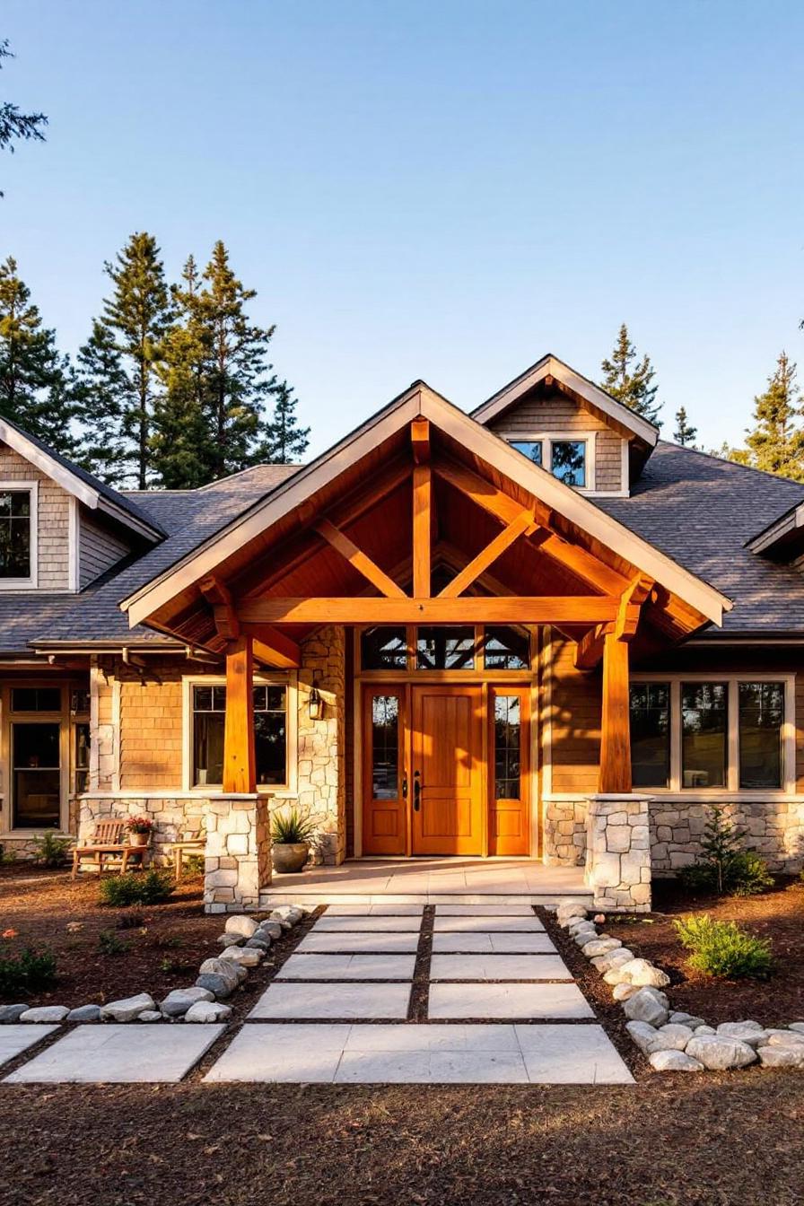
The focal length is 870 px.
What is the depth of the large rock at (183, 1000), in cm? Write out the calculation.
Endpoints: (164, 1016), (211, 992)
True span: about 32.9 cm
Apparent span = sqrt((211 - 164)^2 + (1016 - 992)^2) = 53 px
Depth = focal length * true span / apparent span = 870 * 32.9 / 53 = 540.1 cm
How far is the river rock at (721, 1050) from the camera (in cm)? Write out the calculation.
Endpoints: (685, 1052), (756, 1053)
True span: about 37.1 cm
Apparent span = sqrt((756 - 685)^2 + (1053 - 1052)^2) = 71 px
Depth = focal length * true span / apparent span = 870 * 37.1 / 71 = 454.6 cm
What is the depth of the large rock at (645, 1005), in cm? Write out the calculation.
Endpoints: (622, 1007), (669, 1007)
True span: about 27.7 cm
Apparent span = 669 - 622 = 47 px
Depth = focal length * true span / apparent span = 870 * 27.7 / 47 = 512.7 cm
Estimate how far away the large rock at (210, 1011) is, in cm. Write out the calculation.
Endpoints: (186, 1011), (231, 1015)
True span: about 26.8 cm
Apparent span = sqrt((231 - 186)^2 + (1015 - 1011)^2) = 45 px
Depth = focal length * true span / apparent span = 870 * 26.8 / 45 = 518.1 cm
